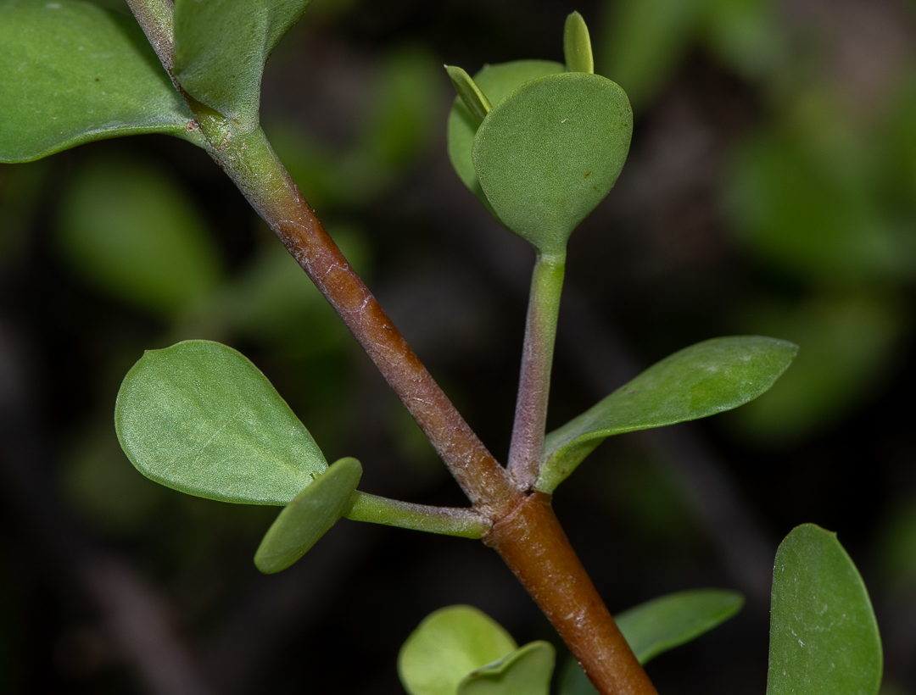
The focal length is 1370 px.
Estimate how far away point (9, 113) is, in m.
0.093
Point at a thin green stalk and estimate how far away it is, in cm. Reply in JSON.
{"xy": [536, 369], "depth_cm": 9.5}
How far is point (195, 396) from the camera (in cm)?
9.1
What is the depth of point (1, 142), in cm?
9.1
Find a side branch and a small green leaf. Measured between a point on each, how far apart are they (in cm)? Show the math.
Side branch: at (365, 318), depth: about 9.1 cm
Small green leaf: at (671, 397), depth: about 9.2 cm
Offset across the image: about 2.1 cm
Depth offset = 9.2 - 9.1 = 0.1 cm
Straight-line distance = sqrt(offset across the image^2 + depth offset^2) = sqrt(2.1^2 + 0.1^2) = 2.1 cm
